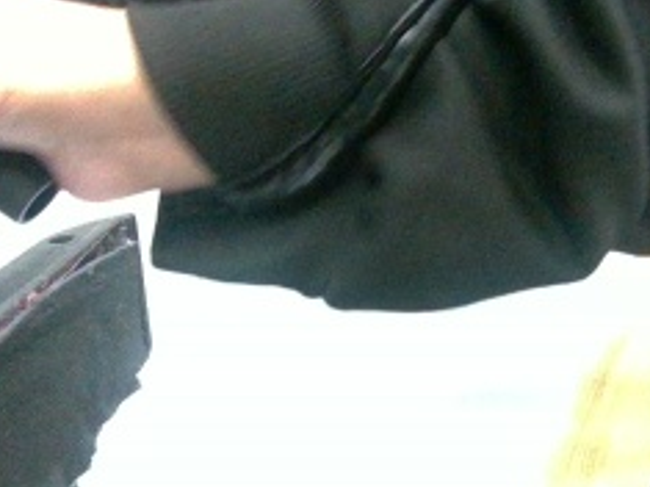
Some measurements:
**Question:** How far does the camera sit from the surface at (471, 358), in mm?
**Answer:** Roughly 308 millimeters

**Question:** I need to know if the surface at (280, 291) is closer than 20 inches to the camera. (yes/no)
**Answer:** Yes

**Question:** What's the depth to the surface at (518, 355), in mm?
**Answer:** Roughly 306 millimeters

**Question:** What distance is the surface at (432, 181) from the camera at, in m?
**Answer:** Roughly 0.167 meters

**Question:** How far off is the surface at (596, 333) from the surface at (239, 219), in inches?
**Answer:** Roughly 8.5 inches

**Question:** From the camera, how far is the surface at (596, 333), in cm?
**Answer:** Roughly 31.1 centimeters

